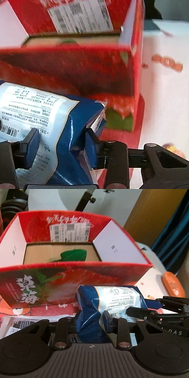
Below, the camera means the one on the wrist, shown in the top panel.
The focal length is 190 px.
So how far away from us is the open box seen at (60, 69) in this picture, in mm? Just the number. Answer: 179
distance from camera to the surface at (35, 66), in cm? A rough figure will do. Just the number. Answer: 19
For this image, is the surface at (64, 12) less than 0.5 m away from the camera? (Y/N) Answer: Y
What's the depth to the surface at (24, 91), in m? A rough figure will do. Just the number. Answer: 0.18
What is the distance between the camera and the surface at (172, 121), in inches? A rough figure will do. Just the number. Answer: 9
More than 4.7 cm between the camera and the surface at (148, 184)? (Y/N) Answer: Y
